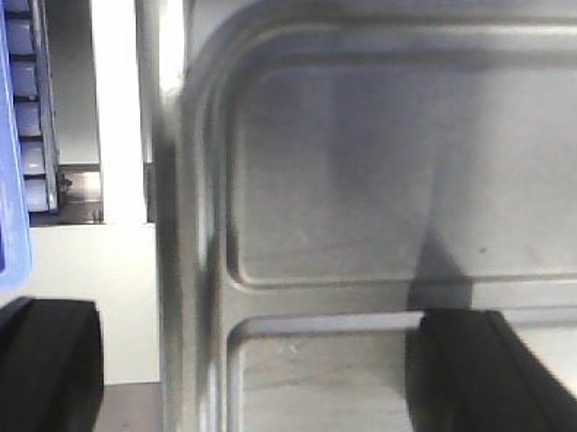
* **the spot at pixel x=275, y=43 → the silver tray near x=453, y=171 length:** 3.6 cm
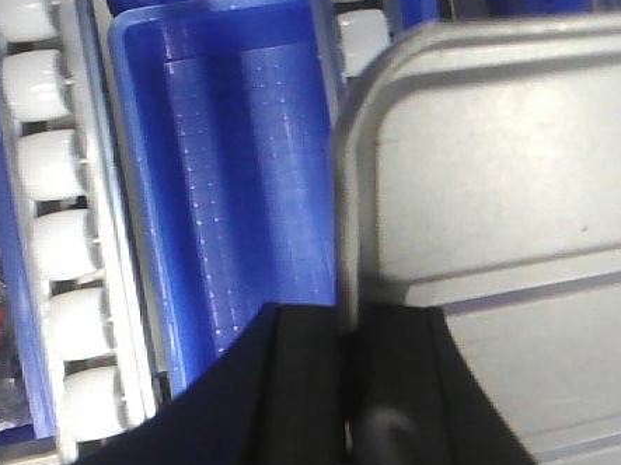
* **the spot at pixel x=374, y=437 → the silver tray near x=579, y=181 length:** 8.6 cm
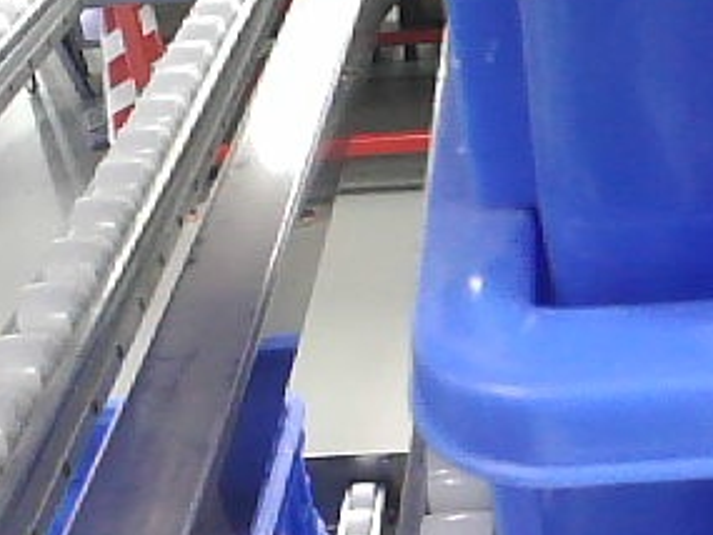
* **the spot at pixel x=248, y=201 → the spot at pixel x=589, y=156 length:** 34.0 cm
